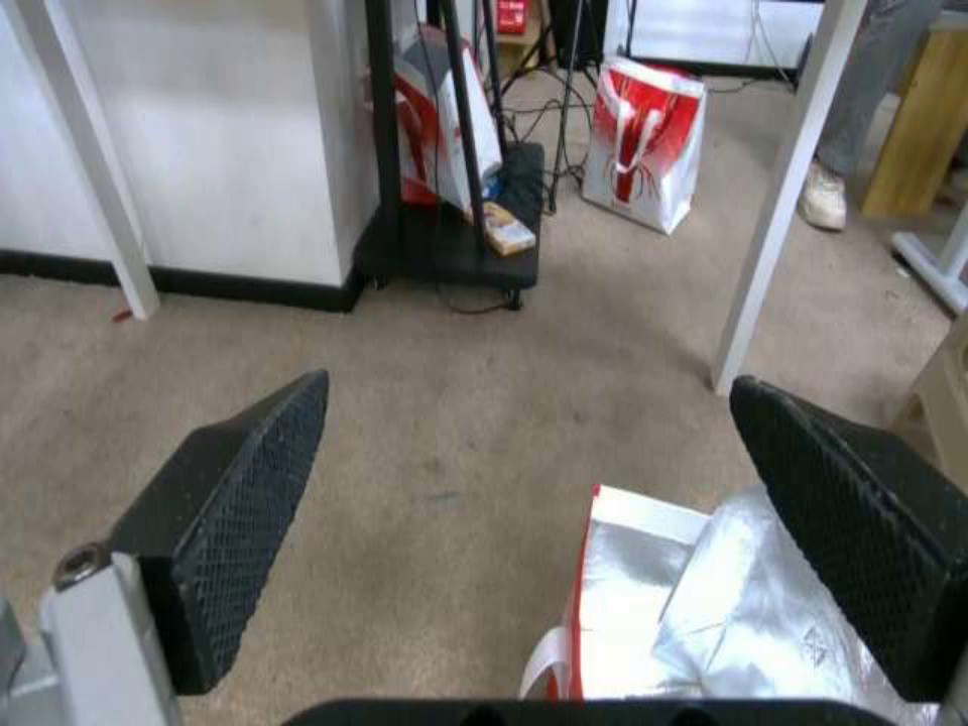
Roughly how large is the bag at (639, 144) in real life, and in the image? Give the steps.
Real size ≈ 30.2 cm
Opposite edges: (591, 137), (698, 154)
Size in the image = √((698 − 591)² + (154 − 137)²) = 108 px
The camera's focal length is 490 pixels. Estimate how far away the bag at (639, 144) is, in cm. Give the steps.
Distance = focal length × real size / size in the image = 490 × 30.2 / 108 = 137.0 cm
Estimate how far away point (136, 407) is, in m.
0.883
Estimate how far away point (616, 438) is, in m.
0.876
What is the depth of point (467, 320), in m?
1.087
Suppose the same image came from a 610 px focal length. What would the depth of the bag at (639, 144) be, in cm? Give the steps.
Distance = focal length × real size / size in the image = 610 × 30.2 / 108 = 170.6 cm
